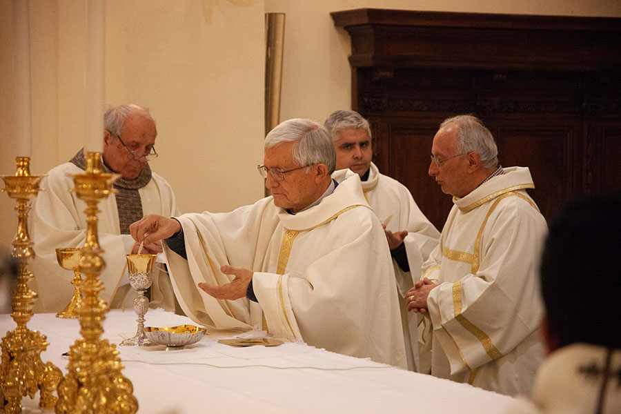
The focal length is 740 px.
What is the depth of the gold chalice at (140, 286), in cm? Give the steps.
Edge pixels: (140, 253), (135, 346)
Physical span ≈ 36.2 cm
Span in pixels = √((140 - 135)² + (346 - 253)²) = 93 px
Depth = focal length · physical span / span in pixels = 740 · 36.2 / 93 = 288.0 cm
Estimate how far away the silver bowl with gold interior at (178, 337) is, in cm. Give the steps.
Edge pixels: (145, 334), (206, 331)
Physical span ≈ 23.2 cm
Span in pixels = √((206 - 145)² + (334 - 331)²) = 61 px
Depth = focal length · physical span / span in pixels = 740 · 23.2 / 61 = 281.4 cm
